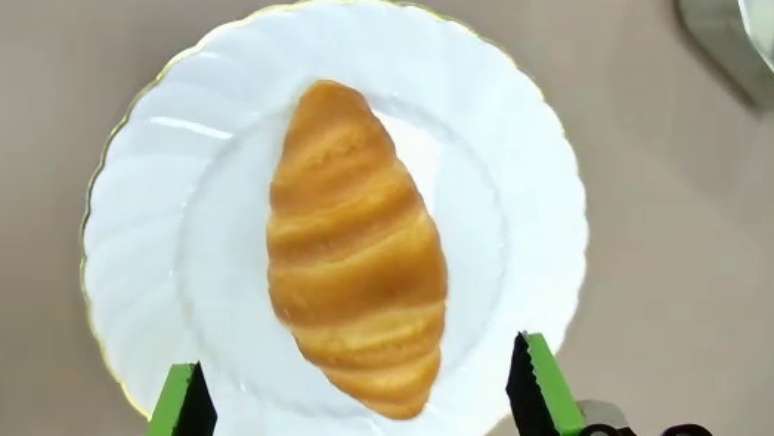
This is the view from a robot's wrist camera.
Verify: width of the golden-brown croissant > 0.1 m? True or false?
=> false
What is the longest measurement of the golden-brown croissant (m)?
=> close to 0.114 m
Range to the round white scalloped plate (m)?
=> The camera is 0.217 m from the round white scalloped plate.
